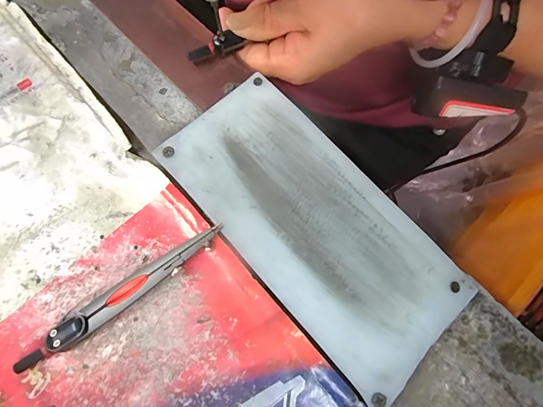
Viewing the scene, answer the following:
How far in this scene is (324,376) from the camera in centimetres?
19.1

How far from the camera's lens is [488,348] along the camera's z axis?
20.6 cm

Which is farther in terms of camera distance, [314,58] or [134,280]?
[314,58]

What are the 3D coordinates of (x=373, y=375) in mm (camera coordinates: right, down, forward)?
(55, 92, 190)

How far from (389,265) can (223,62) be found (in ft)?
0.589

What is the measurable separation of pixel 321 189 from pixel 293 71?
8.4 cm

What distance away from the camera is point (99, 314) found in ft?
0.614

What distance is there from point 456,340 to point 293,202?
0.406ft

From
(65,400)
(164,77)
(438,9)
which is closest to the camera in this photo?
(65,400)

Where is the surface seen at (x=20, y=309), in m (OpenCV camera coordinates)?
(-0.148, 0.062, 0.194)

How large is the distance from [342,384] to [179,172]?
155 millimetres

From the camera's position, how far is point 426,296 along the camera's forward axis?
203 mm

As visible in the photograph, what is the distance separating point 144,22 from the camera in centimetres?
24.8

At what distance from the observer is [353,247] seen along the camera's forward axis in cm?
20.8

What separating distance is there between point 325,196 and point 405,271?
0.210ft

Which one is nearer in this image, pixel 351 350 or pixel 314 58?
pixel 351 350

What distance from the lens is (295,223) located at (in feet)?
0.687

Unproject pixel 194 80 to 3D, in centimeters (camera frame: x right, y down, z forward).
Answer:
(-5.7, -9.0, 23.8)

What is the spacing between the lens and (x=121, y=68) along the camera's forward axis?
0.782ft

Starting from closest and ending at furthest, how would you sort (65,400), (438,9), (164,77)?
(65,400), (438,9), (164,77)

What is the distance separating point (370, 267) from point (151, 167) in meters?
0.150

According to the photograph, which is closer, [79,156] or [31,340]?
[31,340]

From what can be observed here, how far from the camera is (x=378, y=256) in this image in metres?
0.207
